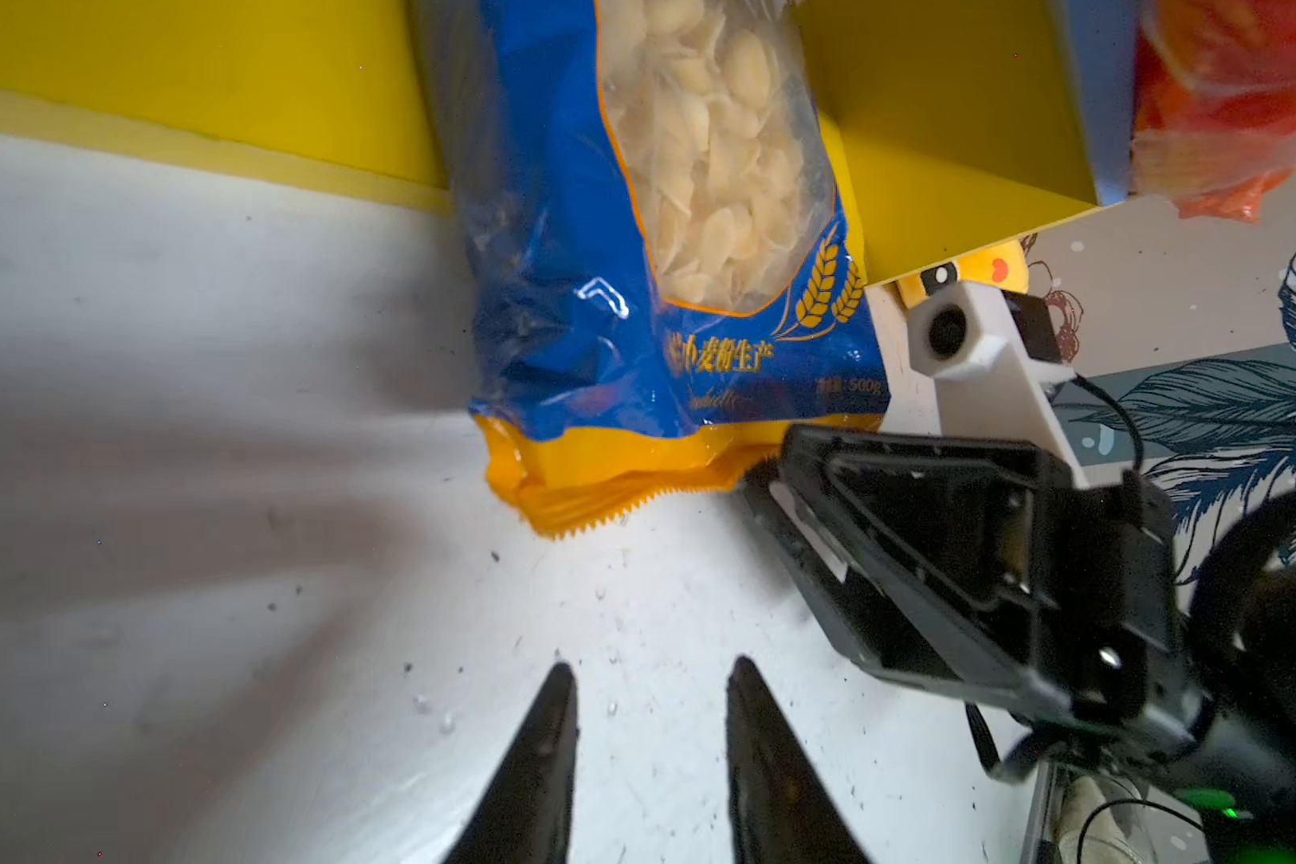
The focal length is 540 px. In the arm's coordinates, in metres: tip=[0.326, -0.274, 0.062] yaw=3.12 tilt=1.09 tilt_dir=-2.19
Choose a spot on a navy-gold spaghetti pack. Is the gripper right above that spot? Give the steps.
Navy-gold spaghetti pack: at (698, 181)
Spot straight below the gripper: (486, 663)
Offset right in the image ≈ 0.024 m
Offset up in the image ≈ 0.116 m
Image right, in the arm's axes = (cos(yaw), sin(yaw)) = (cos(3.12), sin(3.12)) = (-1.000, 0.022)
Image up, in the arm's axes = (-sin(yaw), cos(yaw)) = (-0.022, -1.000)
Move = offset right × image right + offset up × image up = 0.024 × (-1.000, 0.022) + 0.116 × (-0.022, -1.000) = (-0.027, -0.115) m
Target = tip + move = (0.326, -0.274) + (-0.027, -0.115) = (0.299, -0.389) m
Length of the move = √((-0.027)² + (-0.115)²) = 0.118 m
Lined up (within 0.02 m)? 0.118 ≥ 0.02, so no
